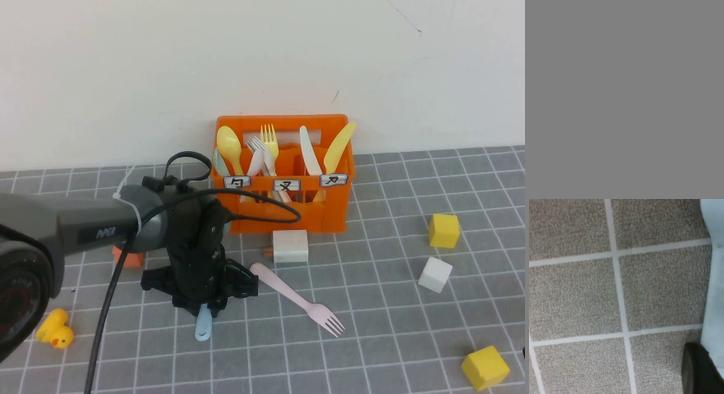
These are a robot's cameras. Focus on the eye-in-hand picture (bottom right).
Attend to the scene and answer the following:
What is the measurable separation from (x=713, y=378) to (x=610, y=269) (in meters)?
0.065

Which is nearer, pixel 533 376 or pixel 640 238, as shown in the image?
pixel 640 238

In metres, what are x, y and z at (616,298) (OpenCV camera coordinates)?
(-0.005, 0.001, 0.120)

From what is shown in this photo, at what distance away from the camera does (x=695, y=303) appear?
119 mm

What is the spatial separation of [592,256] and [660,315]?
0.044 metres

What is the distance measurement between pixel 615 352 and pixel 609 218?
0.217ft

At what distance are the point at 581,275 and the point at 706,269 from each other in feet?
0.193

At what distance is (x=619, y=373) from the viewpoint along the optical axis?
130mm

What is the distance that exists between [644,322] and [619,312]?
13 mm

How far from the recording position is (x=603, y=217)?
0.364 ft

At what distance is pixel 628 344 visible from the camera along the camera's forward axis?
0.126m

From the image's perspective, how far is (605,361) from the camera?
0.129 metres

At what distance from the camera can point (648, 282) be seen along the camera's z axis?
11.7 centimetres

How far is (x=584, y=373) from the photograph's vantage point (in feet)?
0.431

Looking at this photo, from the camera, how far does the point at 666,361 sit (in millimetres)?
127

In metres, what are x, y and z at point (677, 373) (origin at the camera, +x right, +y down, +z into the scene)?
(0.027, 0.040, 0.129)

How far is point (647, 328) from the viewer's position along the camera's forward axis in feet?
0.404

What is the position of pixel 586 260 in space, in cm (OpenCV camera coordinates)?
(-1.9, -1.7, 11.6)

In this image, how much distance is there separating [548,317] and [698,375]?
0.077 m
